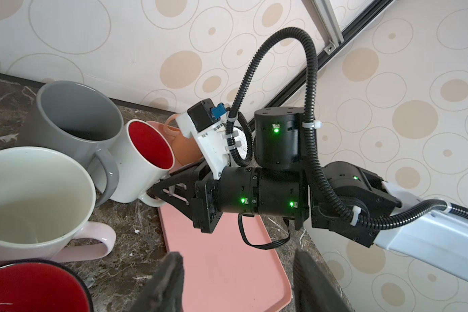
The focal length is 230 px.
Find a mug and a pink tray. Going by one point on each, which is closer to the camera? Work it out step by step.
Mug: at (24, 195), depth ≈ 20.2 cm
Pink tray: at (237, 285), depth ≈ 38.6 cm
Compare the depths: 20.2 < 38.6
Answer: mug
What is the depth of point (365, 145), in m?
0.71
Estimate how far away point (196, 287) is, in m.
0.33
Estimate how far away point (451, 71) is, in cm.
61.3
